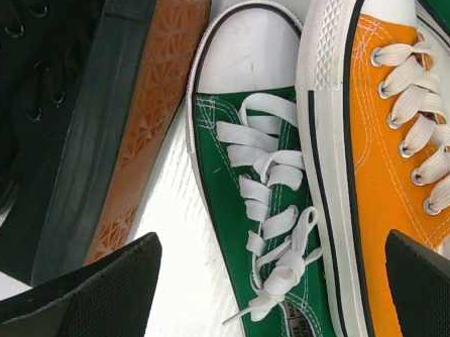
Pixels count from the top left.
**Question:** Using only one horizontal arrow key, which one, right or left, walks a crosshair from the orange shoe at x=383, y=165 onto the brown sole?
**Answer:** Left.

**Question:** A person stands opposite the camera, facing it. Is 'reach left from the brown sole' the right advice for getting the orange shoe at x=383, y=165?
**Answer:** Yes.

